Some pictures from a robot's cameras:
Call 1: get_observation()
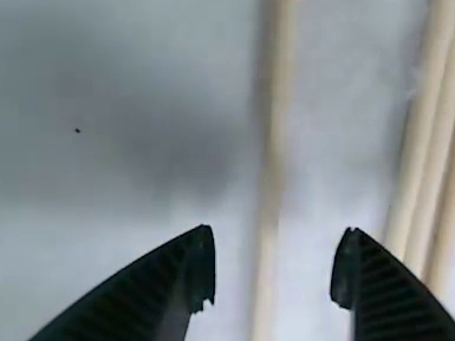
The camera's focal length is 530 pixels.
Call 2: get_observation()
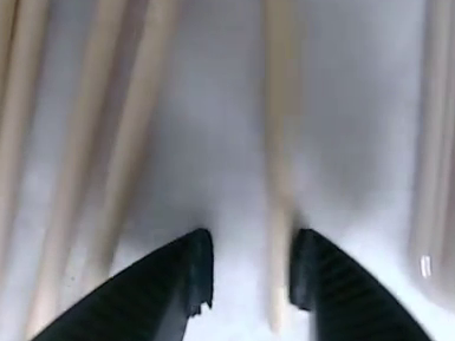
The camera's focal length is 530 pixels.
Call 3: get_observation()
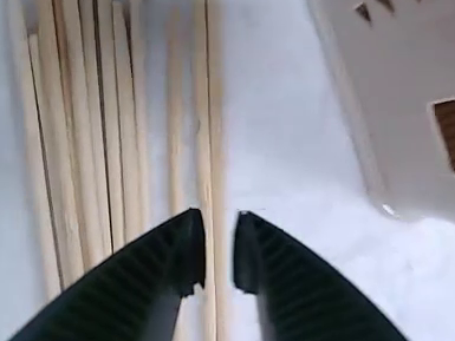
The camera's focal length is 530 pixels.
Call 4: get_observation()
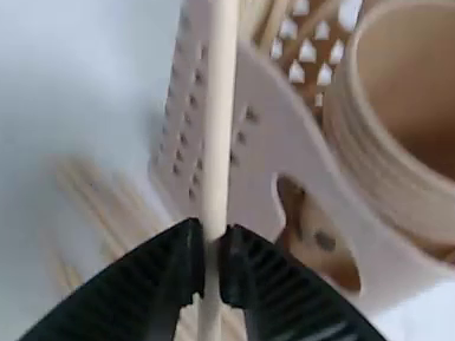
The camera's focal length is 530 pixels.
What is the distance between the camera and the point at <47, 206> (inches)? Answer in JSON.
{"result_in": 11.8}

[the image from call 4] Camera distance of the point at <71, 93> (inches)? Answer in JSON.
{"result_in": 13.2}

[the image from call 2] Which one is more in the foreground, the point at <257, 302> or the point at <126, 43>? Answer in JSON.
{"result": "point at <126, 43>"}

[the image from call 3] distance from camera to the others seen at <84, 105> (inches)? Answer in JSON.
{"result_in": 7.7}

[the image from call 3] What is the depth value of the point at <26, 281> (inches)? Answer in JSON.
{"result_in": 7.7}

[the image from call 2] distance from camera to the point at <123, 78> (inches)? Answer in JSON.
{"result_in": 5.1}

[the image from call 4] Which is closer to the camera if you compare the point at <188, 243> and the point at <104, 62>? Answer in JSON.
{"result": "point at <188, 243>"}

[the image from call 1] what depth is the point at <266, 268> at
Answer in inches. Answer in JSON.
{"result_in": 6.4}

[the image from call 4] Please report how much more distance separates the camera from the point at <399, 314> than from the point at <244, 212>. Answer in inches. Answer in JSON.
{"result_in": 3.1}

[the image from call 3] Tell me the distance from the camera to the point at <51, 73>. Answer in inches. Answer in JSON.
{"result_in": 7.6}

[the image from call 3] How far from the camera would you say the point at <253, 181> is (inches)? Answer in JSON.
{"result_in": 8.2}

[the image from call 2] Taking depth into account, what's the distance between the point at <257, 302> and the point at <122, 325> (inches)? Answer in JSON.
{"result_in": 2.3}

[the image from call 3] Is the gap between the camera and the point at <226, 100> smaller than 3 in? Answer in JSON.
{"result": false}

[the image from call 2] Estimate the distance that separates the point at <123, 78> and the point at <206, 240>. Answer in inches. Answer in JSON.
{"result_in": 1.8}

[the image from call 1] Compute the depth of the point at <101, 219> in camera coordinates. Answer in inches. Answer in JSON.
{"result_in": 6.0}

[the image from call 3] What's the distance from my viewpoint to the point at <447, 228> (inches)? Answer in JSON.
{"result_in": 8.9}

